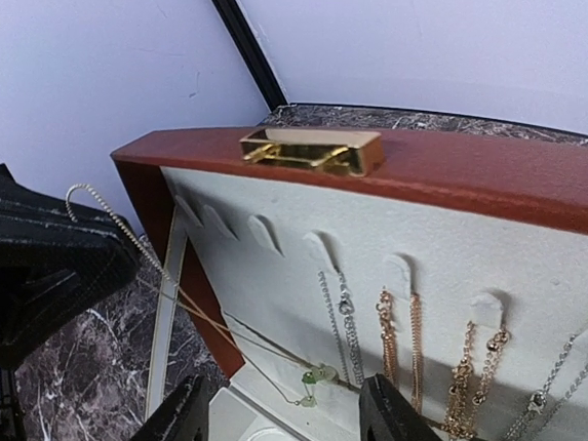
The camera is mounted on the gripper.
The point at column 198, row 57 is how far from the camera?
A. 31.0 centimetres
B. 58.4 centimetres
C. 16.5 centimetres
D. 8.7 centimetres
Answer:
B
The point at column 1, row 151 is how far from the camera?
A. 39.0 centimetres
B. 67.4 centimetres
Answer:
A
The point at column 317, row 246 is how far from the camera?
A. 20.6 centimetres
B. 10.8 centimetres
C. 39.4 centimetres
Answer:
B
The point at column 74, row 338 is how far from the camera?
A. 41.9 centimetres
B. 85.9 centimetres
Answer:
A
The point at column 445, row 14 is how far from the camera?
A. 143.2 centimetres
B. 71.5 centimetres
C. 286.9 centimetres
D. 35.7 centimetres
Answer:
D
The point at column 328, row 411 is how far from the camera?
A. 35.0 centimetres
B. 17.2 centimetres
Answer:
B
